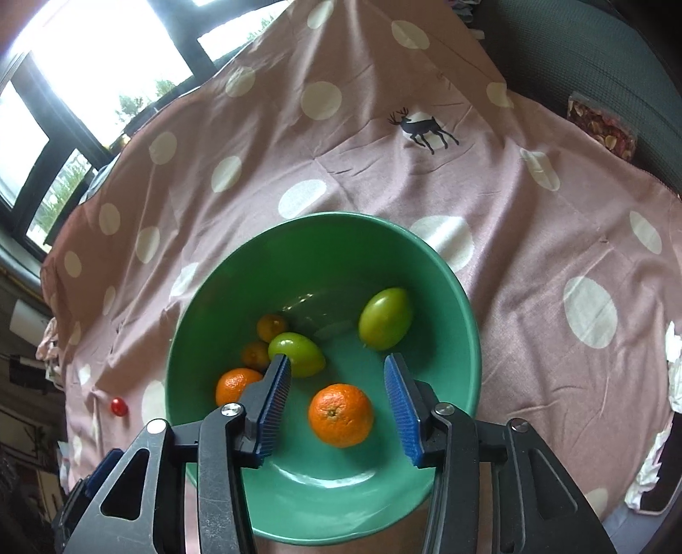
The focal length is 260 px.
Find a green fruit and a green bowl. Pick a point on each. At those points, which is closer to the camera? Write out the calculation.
Green fruit: at (385, 318), depth: about 17.6 cm
Green bowl: at (451, 281), depth: about 11.8 cm
Comparison: 11.8 < 17.6
Answer: green bowl
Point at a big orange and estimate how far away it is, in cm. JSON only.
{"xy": [341, 414], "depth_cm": 14.8}
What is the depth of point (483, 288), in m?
0.190
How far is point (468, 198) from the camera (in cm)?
24.4
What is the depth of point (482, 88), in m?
0.280
